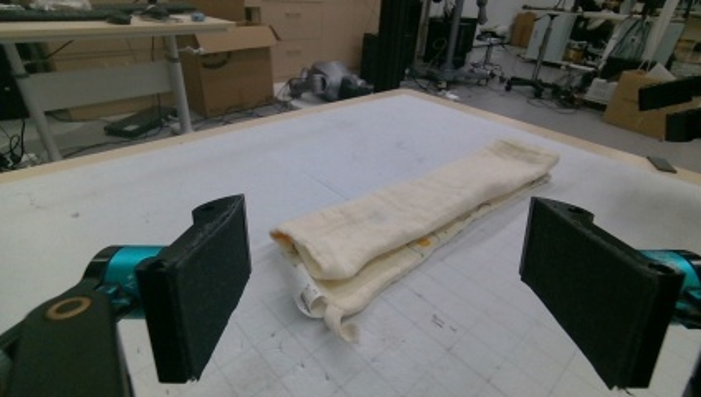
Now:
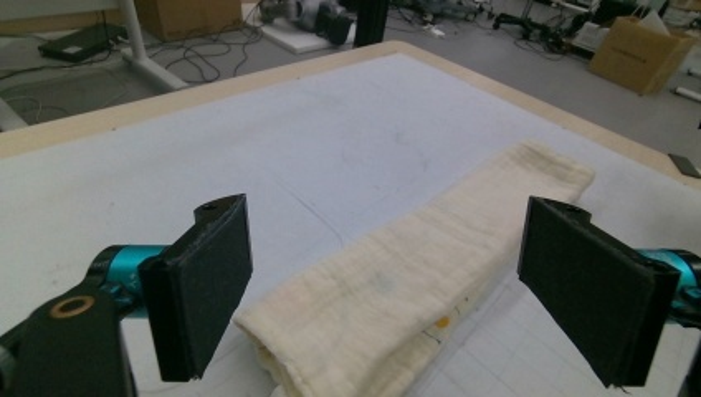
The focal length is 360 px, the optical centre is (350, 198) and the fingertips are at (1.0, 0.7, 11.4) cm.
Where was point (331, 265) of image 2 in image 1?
[340, 206]
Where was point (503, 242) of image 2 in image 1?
[472, 190]
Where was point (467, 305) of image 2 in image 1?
[445, 236]
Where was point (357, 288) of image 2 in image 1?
[359, 220]
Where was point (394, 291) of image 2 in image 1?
[387, 222]
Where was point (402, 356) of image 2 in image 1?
[392, 261]
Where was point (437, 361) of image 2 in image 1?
[420, 268]
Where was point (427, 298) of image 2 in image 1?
[411, 222]
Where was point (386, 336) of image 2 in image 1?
[378, 240]
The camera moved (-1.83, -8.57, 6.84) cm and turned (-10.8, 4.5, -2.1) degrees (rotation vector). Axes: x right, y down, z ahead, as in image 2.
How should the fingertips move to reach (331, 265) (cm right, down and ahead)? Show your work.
Same point in image 1: (340, 206)
Lens distortion: small
Corrected for the turn = (340, 206) rotated by (10.8, -4.5, 2.1) degrees = (312, 137)
Disparity in y = 137 - 265 = -128 px
Pixels from centre = 137 - 198 = -61 px
Depth = (focal length × move down - pixels from centre × move ahead) / disparity = (360 × (-8.57) - (-61) × 6.84) / (-128) = (-3085.2 - (-417.24)) / (-128) = -2667.96 / (-128) = 20.8 cm
Right of the camera = (x - centre x) × depth / focal length = (331 - 350) × 20.8 / 360 = -1.1 cm
Down from the camera = (y - centre y) × depth / focal length = (265 - 198) × 20.8 / 360 = 3.9 cm
Offset = (right, down, depth) - fingertips = (-1.1, 3.9, 20.8) - (1.0, 0.7, 11.4) = (-2.1, 3.2, 9.4) cm
Is that point where the fingertips would close? no
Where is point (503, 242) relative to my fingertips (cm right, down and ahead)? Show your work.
Same point in image 1: (472, 190)
Lens distortion: small
Corrected for the turn = (472, 190) rotated by (10.8, -4.5, 2.1) degrees = (445, 126)
Disparity in y = 126 - 242 = -116 px
Pixels from centre = 126 - 198 = -72 px
Depth = (focal length × move down - pixels from centre × move ahead) / disparity = (360 × (-8.57) - (-72) × 6.84) / (-116) = (-3085.2 - (-492.48)) / (-116) = -2592.72 / (-116) = 22.4 cm
Right of the camera = (x - centre x) × depth / focal length = (503 - 350) × 22.4 / 360 = 9.5 cm
Down from the camera = (y - centre y) × depth / focal length = (242 - 198) × 22.4 / 360 = 2.7 cm
Offset = (right, down, depth) - fingertips = (9.5, 2.7, 22.4) - (1.0, 0.7, 11.4) = (8.5, 2.0, 11.0) cm
Is that point where the fingertips would close? no
